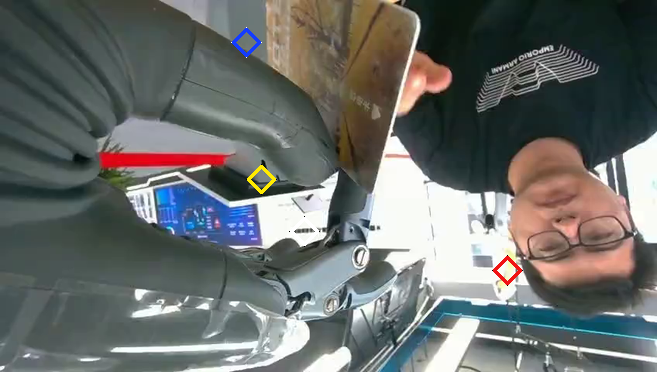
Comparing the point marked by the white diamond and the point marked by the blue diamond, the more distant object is the point marked by the white diamond.
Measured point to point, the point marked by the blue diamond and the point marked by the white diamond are 5.4 m apart.
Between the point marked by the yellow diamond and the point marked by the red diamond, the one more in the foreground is the point marked by the yellow diamond.
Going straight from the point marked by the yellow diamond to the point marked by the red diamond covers 1.3 m.
